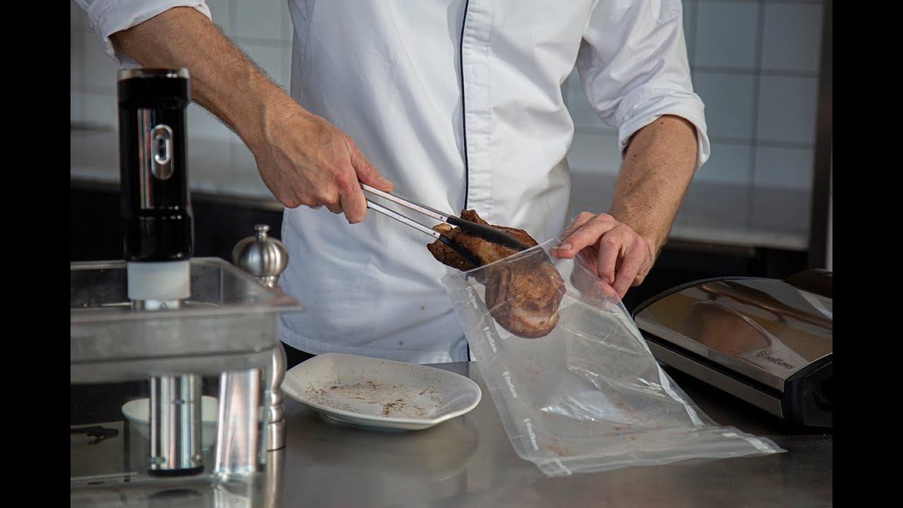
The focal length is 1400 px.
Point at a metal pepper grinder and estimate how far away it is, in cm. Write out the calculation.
Location: (268, 273)
Edge pixels: (257, 224), (279, 449)
Size in the image = sqrt((279 - 257)**2 + (449 - 224)**2) = 226 px
Physical size ~ 20.5 cm
Distance = focal length * physical size / size in the image = 1400 * 20.5 / 226 = 127.0 cm
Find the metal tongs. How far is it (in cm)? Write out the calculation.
Location: (444, 218)
Edge pixels: (360, 187), (525, 248)
Size in the image = sqrt((525 - 360)**2 + (248 - 187)**2) = 176 px
Physical size ~ 18.2 cm
Distance = focal length * physical size / size in the image = 1400 * 18.2 / 176 = 144.8 cm
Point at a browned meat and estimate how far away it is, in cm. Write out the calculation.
Location: (509, 282)
Edge pixels: (439, 224), (556, 322)
Size in the image = sqrt((556 - 439)**2 + (322 - 224)**2) = 153 px
Physical size ~ 15.2 cm
Distance = focal length * physical size / size in the image = 1400 * 15.2 / 153 = 139.1 cm
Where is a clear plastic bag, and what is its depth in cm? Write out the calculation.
Location: (579, 372)
Edge pixels: (451, 274), (768, 453)
Size in the image = sqrt((768 - 451)**2 + (453 - 274)**2) = 364 px
Physical size ~ 35.2 cm
Distance = focal length * physical size / size in the image = 1400 * 35.2 / 364 = 135.4 cm
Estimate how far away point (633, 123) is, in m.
1.850
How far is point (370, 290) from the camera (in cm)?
174.1
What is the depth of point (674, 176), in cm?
177.5
